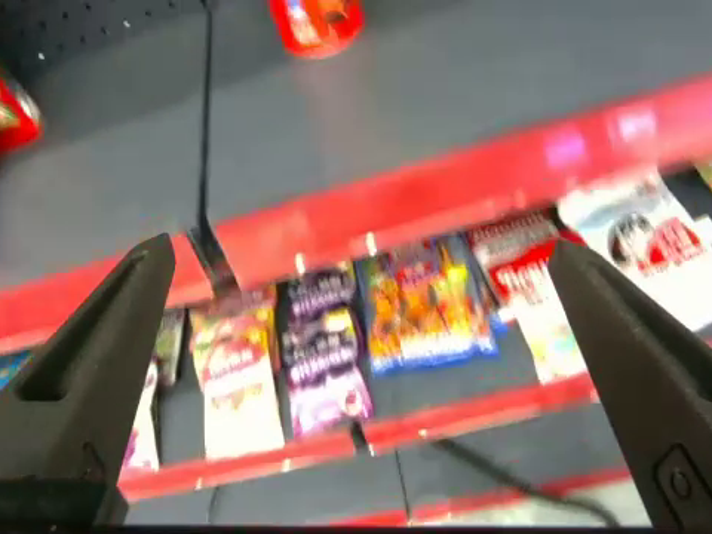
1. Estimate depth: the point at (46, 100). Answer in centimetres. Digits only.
44.7
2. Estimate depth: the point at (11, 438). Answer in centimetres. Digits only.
6.8
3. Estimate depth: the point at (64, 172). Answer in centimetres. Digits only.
36.3
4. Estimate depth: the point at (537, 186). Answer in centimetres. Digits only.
27.8
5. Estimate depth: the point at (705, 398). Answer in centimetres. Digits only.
8.6
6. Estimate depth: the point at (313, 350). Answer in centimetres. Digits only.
66.2
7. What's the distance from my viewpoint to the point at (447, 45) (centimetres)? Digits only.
33.0
